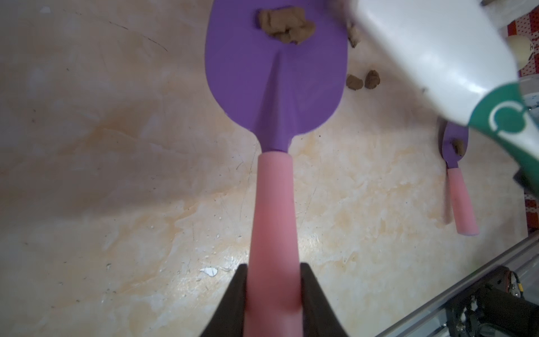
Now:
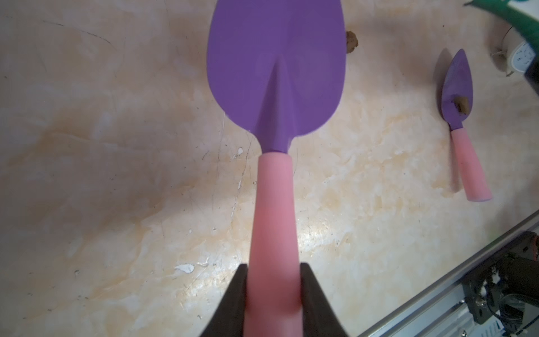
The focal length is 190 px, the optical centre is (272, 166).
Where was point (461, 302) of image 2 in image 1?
[443, 326]
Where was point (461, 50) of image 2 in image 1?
hidden
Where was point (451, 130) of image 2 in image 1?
[448, 168]
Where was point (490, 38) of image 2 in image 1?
hidden
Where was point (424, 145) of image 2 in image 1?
[424, 178]
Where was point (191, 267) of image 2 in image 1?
[215, 271]
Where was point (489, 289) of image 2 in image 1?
[468, 315]
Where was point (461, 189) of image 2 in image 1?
[452, 222]
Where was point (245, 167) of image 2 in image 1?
hidden
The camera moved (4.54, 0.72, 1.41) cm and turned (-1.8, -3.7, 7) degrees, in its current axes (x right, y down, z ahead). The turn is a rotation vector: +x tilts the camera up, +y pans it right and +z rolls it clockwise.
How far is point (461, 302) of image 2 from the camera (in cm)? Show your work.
Same point in image 1: (443, 326)
Lens distortion: small, but non-square pixels can throw off triangulation
Estimated depth: about 29.5 cm
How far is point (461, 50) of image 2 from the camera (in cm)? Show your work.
Same point in image 1: hidden, so can't triangulate
Estimated depth: about 28.6 cm
